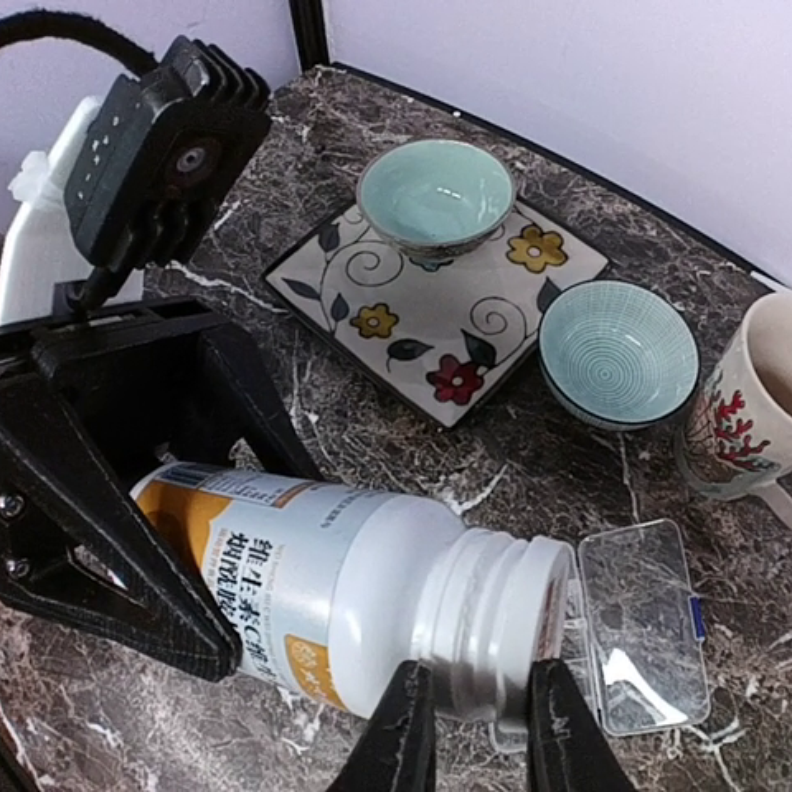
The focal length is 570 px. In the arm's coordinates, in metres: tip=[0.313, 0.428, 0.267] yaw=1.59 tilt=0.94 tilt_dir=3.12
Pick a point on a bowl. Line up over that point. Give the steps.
Bowl: at (436, 195)
Where the gripper would land: (461, 678)
Offset right in the picture ≈ -0.024 m
Offset up in the picture ≈ 0.352 m
Picture right, in the arm's axes = (cos(yaw), sin(yaw)) = (cos(1.59), sin(1.59)) = (-0.019, 1.000)
Picture up, in the arm's axes = (-sin(yaw), cos(yaw)) = (-1.000, -0.019)
Move = offset right · picture right + offset up · picture up = -0.024 · (-0.019, 1.000) + 0.352 · (-1.000, -0.019) = (-0.352, -0.031) m
New position = tip + move = (0.313, 0.428) + (-0.352, -0.031) = (-0.039, 0.397) m
Distance to move = √((-0.352)² + (-0.031)²) = 0.353 m
Lined up before moving (within 0.02 m)? 0.353 ≥ 0.02, so no
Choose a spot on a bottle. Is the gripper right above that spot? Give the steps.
Bottle: at (345, 594)
Where the gripper would land: (461, 678)
Offset right in the picture ≈ -0.024 m
Offset up in the picture ≈ 0.015 m
Picture right, in the arm's axes = (cos(yaw), sin(yaw)) = (cos(1.59), sin(1.59)) = (-0.019, 1.000)
Picture up, in the arm's axes = (-sin(yaw), cos(yaw)) = (-1.000, -0.019)
Move = offset right · picture right + offset up · picture up = -0.024 · (-0.019, 1.000) + 0.015 · (-1.000, -0.019) = (-0.015, -0.024) m
New position = tip + move = (0.313, 0.428) + (-0.015, -0.024) = (0.298, 0.404) m
Distance to move = √((-0.015)² + (-0.024)²) = 0.028 m
Lined up (within 0.02 m)? 0.028 ≥ 0.02, so no
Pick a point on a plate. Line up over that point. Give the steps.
Plate: at (444, 330)
Where the gripper would land: (461, 678)
Offset right in the picture ≈ -0.014 m
Offset up in the picture ≈ 0.244 m
Picture right, in the arm's axes = (cos(yaw), sin(yaw)) = (cos(1.59), sin(1.59)) = (-0.019, 1.000)
Picture up, in the arm's axes = (-sin(yaw), cos(yaw)) = (-1.000, -0.019)
Move = offset right · picture right + offset up · picture up = -0.014 · (-0.019, 1.000) + 0.244 · (-1.000, -0.019) = (-0.244, -0.019) m
New position = tip + move = (0.313, 0.428) + (-0.244, -0.019) = (0.069, 0.409) m
Distance to move = √((-0.244)² + (-0.019)²) = 0.245 m
Lined up before moving (within 0.02 m)? 0.245 ≥ 0.02, so no
